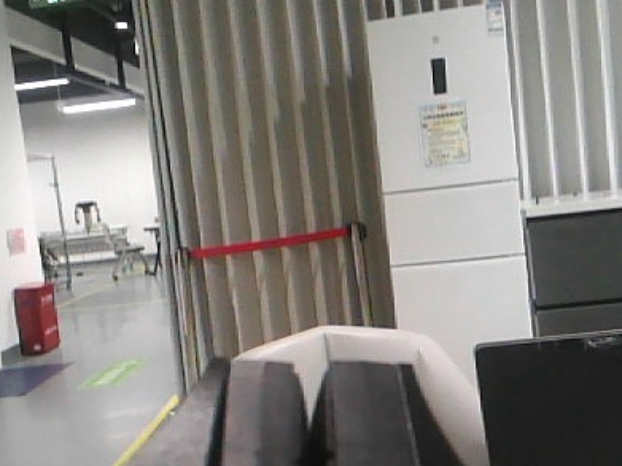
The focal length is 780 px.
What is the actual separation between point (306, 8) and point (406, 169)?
3.952ft

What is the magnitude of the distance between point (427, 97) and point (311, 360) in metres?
2.245

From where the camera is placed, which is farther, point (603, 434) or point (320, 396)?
point (603, 434)

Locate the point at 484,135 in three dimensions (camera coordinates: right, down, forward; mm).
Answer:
(732, -409, 3302)

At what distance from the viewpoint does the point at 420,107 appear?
3322 mm

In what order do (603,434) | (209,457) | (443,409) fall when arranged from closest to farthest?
1. (209,457)
2. (603,434)
3. (443,409)

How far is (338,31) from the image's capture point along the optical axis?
404.2 centimetres

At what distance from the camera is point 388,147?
11.008 ft

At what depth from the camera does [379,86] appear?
10.946ft

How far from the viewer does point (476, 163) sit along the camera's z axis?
130.47 inches

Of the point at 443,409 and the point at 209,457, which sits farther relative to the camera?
the point at 443,409

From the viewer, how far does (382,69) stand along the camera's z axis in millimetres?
3328

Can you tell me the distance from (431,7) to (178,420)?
13.495ft

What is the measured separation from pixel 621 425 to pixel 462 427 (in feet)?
1.096

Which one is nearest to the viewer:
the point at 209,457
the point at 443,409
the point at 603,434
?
the point at 209,457

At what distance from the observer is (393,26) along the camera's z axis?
3.309 meters

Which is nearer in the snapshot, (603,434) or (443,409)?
(603,434)

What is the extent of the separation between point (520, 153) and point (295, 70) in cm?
123.8

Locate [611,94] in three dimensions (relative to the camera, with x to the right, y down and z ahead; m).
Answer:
(1.502, -0.691, 3.930)

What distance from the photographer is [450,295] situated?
11.087 ft

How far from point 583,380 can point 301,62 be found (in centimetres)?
339.7

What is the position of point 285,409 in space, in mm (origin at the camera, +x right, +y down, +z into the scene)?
(-3, 23, 102)

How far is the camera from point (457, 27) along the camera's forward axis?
327.7cm
